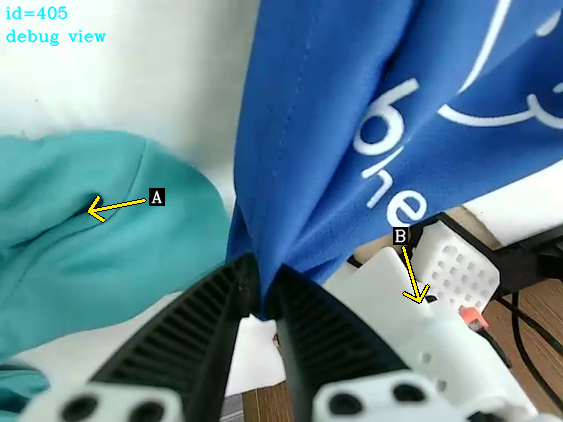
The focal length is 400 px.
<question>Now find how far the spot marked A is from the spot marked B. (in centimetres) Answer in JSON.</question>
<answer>{"estimate_cm": 13.1}</answer>
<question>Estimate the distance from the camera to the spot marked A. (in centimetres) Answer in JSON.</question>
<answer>{"estimate_cm": 15.1}</answer>
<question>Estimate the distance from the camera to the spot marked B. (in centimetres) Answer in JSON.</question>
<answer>{"estimate_cm": 15.5}</answer>
